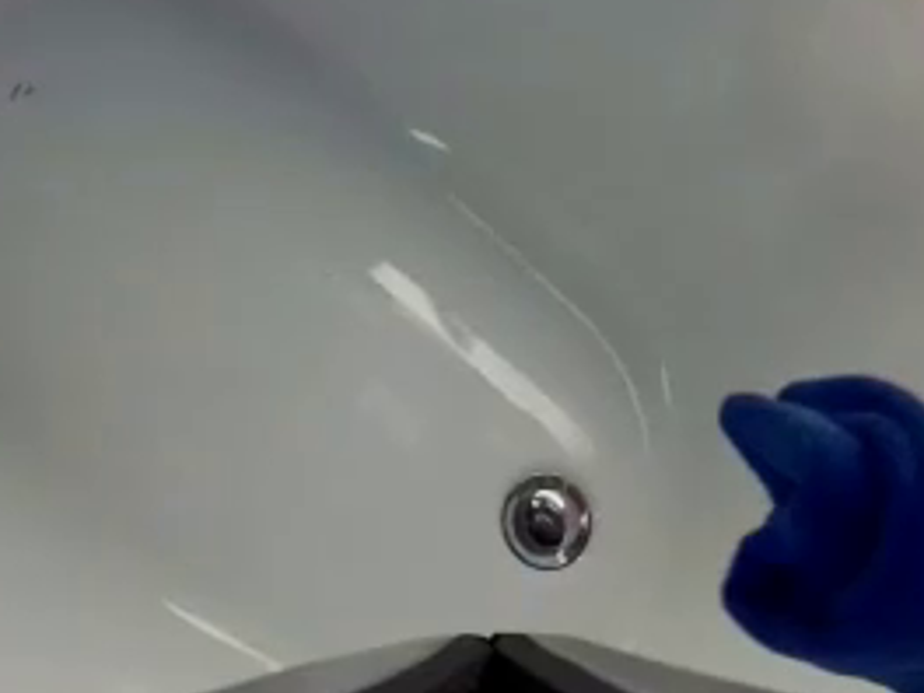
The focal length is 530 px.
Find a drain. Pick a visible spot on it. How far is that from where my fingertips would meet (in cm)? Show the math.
Where the fingertips would meet: at (528, 633), depth ≈ 11.0 cm
Drain: at (547, 523), depth ≈ 36.5 cm
Forward = object depth − fingertip depth = 36.5 − 11.0 = 25.5 cm
Right of the fingertips ≈ 3.1 cm
Down from the fingertips ≈ 4.0 cm
Total distance = √(forward² + right² + down²) = √(25.5² + 3.1² + 4.0²) = 26.0 cm
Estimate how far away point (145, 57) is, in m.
0.341
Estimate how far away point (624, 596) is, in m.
0.367
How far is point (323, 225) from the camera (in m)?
0.364
